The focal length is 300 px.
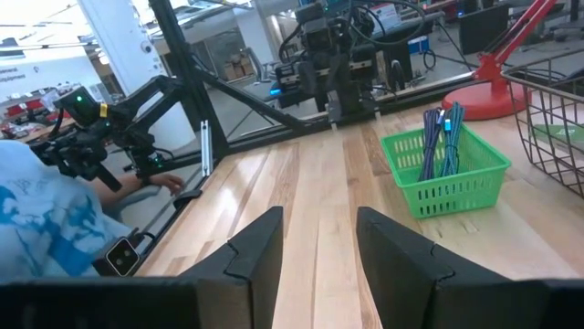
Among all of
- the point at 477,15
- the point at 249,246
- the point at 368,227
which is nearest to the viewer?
the point at 249,246

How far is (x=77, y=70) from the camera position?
379.8 cm

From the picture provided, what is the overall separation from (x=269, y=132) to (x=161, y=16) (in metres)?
0.373

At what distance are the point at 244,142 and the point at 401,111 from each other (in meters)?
0.425

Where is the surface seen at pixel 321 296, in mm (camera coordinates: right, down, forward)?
(29, 129, 293)

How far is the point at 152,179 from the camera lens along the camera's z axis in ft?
2.717

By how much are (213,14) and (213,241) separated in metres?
4.686

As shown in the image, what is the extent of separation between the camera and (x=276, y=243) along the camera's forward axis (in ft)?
0.271

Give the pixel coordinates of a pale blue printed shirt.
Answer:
(41,228)

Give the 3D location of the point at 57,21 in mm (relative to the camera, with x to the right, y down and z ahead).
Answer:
(-2900, -1781, 3596)

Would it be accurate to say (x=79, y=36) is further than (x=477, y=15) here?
No

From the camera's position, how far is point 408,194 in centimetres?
32.1

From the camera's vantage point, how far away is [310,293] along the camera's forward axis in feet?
0.986

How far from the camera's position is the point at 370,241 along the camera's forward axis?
0.091 m

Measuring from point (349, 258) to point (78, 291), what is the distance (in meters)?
0.320

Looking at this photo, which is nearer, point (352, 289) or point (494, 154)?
point (352, 289)

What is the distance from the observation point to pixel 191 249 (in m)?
0.444

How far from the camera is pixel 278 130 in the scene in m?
0.812
